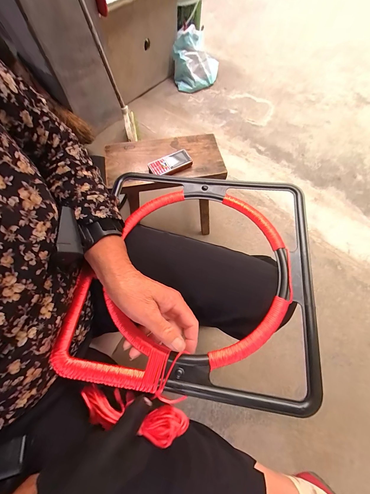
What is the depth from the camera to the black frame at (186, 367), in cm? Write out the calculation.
Opposite edges: (51, 352), (319, 352)
Physical size parallel to the image plane: about 39.2 cm
Apparent size = 319 - 51 = 268 px
Focal length: about 220 px
Distance = focal length * physical size / apparent size = 220 * 39.2 / 268 = 32.2 cm
